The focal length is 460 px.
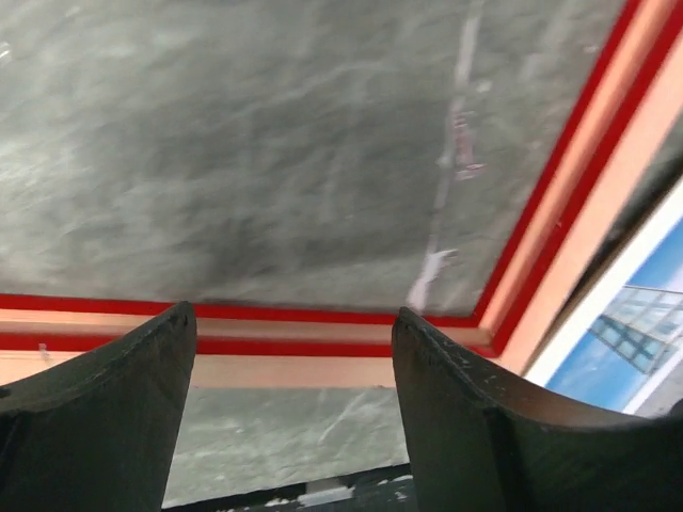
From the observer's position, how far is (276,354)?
0.577ft

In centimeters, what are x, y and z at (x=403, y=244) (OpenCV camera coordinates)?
(2.3, -0.4, 17.1)

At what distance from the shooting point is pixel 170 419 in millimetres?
117

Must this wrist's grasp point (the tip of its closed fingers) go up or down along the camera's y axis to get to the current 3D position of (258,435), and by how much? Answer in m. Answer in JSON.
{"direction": "down", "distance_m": 0.063}

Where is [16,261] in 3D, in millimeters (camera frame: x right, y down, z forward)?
(-99, 2, 134)

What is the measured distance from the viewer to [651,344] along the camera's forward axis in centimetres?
22.5

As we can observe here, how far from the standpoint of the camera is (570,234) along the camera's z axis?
0.555ft

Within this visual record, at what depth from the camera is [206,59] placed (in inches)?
4.74

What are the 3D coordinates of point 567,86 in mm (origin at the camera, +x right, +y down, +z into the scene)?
(74, -55, 155)

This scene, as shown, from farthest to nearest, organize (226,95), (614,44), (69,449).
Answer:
(614,44)
(226,95)
(69,449)

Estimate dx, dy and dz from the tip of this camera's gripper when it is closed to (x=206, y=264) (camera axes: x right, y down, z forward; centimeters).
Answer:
(-3.0, -1.6, 0.4)

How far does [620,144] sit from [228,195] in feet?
0.434

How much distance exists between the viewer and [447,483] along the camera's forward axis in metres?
0.089

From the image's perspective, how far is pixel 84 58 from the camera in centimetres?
11.2

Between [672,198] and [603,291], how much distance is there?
0.143 ft

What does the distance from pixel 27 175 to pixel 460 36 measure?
130mm

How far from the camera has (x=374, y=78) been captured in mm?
136

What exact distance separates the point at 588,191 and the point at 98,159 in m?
0.162

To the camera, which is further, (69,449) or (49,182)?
(49,182)

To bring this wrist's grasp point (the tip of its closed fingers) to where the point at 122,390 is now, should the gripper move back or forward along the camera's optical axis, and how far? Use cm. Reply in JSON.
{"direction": "back", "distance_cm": 6.1}

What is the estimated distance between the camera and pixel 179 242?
0.146m

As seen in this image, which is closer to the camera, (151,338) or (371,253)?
(151,338)

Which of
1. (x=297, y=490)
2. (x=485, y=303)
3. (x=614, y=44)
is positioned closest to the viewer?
(x=614, y=44)

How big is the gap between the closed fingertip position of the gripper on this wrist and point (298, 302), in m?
0.023

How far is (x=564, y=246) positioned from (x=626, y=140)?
0.041 meters

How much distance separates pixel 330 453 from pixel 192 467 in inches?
2.60

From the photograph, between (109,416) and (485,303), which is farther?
(485,303)
